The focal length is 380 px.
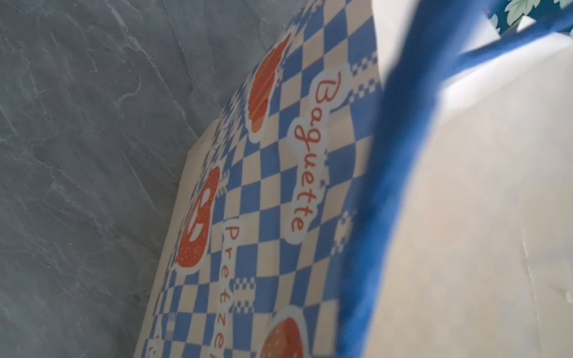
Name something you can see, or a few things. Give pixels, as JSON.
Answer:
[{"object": "blue cord handle", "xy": [395, 143]}]

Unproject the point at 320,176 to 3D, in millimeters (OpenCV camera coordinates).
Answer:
(9, -1, 104)

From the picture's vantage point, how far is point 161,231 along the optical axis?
33.6 centimetres

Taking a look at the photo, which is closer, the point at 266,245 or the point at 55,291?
the point at 266,245

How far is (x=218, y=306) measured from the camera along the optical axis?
0.14m

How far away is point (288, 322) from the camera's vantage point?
9.7cm

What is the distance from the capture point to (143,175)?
34.3 cm

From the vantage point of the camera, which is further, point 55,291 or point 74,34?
point 74,34

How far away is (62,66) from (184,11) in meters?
0.14

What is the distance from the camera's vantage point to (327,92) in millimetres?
112

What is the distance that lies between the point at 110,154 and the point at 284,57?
0.24 meters

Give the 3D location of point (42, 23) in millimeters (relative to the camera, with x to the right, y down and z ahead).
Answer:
(-219, -130, 337)

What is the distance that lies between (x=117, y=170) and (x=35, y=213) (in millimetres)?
68

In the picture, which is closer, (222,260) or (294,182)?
(294,182)

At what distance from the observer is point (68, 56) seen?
34.0 centimetres

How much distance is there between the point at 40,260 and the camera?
0.29 meters

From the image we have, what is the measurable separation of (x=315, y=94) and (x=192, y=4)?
0.36m

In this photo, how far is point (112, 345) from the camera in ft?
0.96
